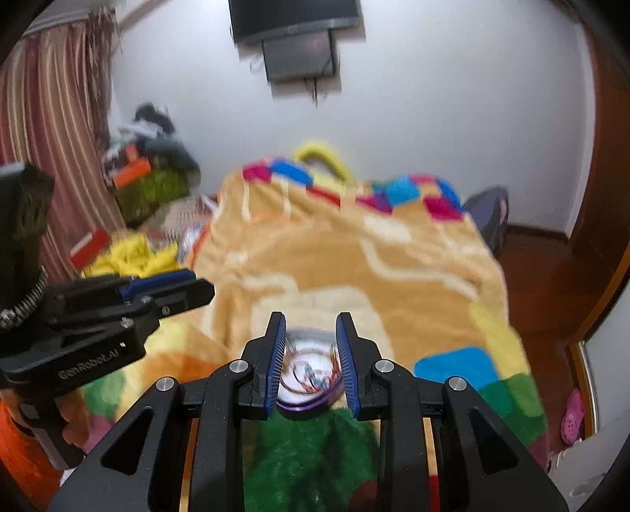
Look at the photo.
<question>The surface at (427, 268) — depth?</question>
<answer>approx. 36.9 cm</answer>
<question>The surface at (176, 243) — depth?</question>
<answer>approx. 73.3 cm</answer>
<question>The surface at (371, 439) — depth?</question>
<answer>approx. 17.1 cm</answer>
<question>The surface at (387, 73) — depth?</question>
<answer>approx. 99.1 cm</answer>
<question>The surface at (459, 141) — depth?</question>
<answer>approx. 111.1 cm</answer>
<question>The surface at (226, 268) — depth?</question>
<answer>approx. 42.8 cm</answer>
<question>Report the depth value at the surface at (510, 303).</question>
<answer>approx. 90.4 cm</answer>
